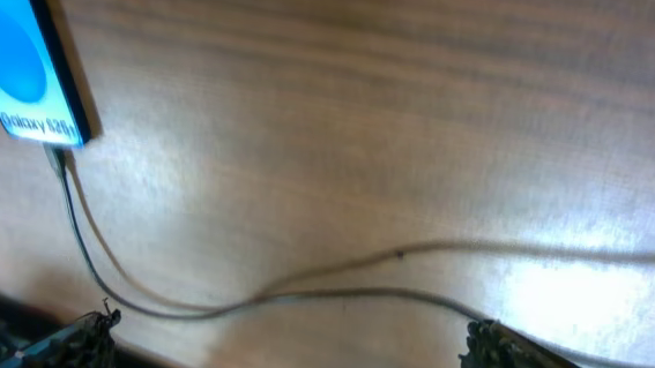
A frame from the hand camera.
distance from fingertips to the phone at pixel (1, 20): 23.9 centimeters.
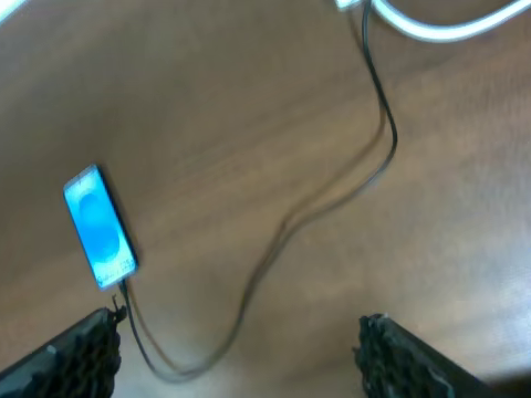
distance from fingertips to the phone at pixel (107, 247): 43.9 centimeters.
